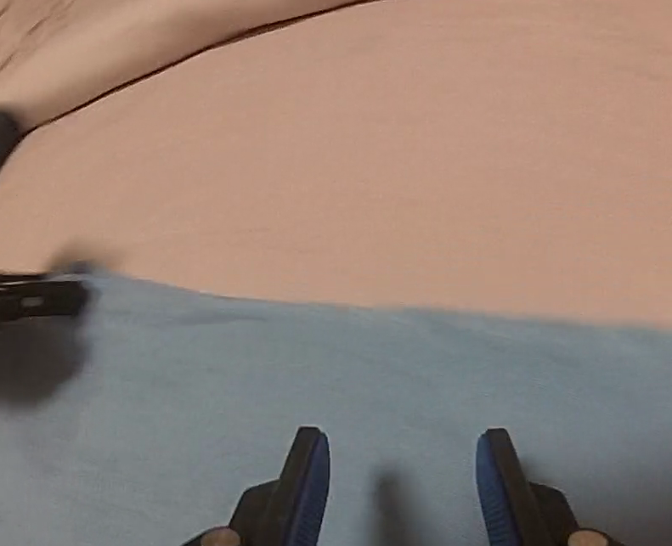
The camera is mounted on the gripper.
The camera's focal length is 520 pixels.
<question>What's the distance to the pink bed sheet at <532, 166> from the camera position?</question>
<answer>roughly 271 millimeters</answer>
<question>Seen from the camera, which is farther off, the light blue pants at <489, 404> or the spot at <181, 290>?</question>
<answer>the spot at <181, 290></answer>
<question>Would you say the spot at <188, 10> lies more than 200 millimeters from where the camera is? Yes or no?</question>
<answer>yes</answer>
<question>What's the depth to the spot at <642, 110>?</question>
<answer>roughly 269 millimeters</answer>
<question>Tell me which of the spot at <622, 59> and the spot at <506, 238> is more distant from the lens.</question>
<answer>the spot at <622, 59></answer>
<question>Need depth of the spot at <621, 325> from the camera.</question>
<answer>roughly 193 millimeters</answer>
